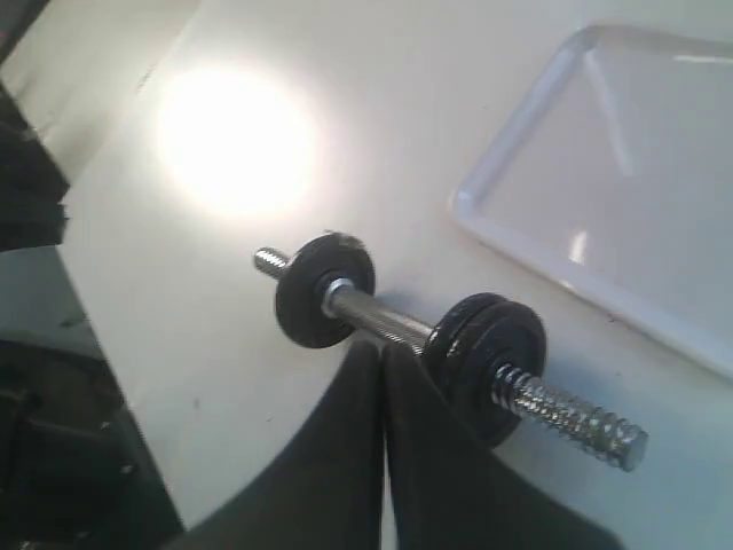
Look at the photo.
Query: The surface at [640, 197] from the surface at [148, 103], distance?
[A] 57.9 inches [B] 34.7 inches
Result: [B]
Query: Compute the depth of the surface at [268, 400] in camera coordinates.
[A] 19.6 inches [B] 38.1 inches
Result: [A]
Query: Is the surface at [665, 169] less than 27 inches from the camera?
[A] Yes [B] No
Result: [A]
Query: What's the distance to the surface at [148, 103] from the camera position?
[A] 40.0 inches [B] 66.2 inches [C] 24.2 inches
Result: [A]
Query: Estimate depth: the surface at [629, 434].
[A] 10.0 inches [B] 16.5 inches [C] 27.3 inches
Result: [A]
Query: Looking at this photo, would you say the surface at [30, 29] is nearer to the camera than the surface at [133, 437]?
[A] Yes [B] No
Result: [B]
